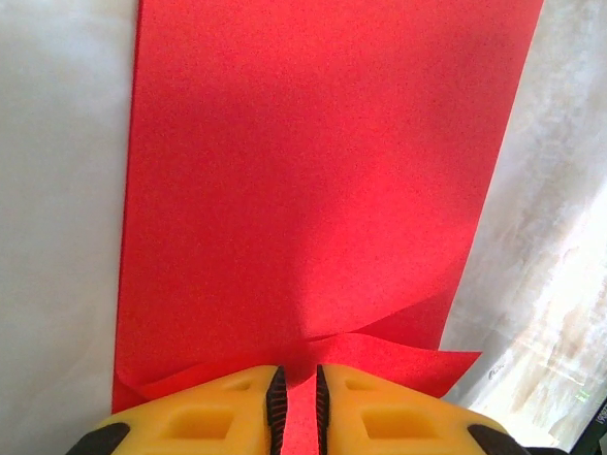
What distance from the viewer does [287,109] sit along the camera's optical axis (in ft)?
0.240

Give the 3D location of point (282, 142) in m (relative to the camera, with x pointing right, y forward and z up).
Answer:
(-0.004, 0.075, 0.015)

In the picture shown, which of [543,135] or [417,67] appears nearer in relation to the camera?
[417,67]

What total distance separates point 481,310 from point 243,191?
0.118 m

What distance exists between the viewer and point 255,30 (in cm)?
6.5

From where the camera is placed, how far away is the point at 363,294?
103mm

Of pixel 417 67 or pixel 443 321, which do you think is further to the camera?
pixel 443 321

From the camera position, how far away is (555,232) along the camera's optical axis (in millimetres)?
179

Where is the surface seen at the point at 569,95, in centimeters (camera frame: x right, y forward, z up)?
(9.6, 14.9, 4.8)

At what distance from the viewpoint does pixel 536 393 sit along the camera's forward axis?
0.232m

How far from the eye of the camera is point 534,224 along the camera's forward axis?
161 mm

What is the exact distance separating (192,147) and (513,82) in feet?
0.333

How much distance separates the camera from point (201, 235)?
7.0 cm

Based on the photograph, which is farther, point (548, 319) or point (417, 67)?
point (548, 319)

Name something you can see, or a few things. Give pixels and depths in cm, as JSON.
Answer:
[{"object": "paper", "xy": [310, 169], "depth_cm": 8.1}]

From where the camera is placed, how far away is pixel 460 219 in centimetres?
12.3

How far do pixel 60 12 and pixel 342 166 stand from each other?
54mm

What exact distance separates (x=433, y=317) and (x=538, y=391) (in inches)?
6.11
